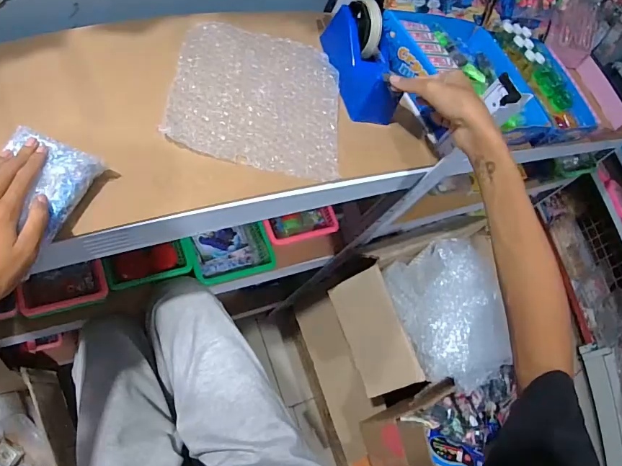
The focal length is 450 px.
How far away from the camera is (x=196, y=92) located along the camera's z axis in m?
0.481

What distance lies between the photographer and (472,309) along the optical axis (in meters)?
0.668

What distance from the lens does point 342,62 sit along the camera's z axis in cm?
56.7

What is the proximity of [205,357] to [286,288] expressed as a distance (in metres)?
0.475

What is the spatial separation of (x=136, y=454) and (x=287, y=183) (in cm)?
36.8

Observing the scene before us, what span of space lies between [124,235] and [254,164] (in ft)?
0.509

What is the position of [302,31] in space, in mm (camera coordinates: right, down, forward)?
(1, -288, 592)

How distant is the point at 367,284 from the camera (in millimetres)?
709

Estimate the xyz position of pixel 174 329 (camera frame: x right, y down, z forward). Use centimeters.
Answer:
(-18.0, 12.8, 56.1)

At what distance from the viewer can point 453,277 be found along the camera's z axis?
2.194 feet

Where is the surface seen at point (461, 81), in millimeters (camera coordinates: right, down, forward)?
(171, -163, 448)

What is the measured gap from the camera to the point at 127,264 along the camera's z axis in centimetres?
62.5

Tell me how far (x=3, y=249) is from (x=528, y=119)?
0.754 m

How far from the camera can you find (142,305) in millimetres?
624

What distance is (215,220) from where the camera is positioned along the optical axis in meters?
0.459

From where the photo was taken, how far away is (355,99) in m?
0.546
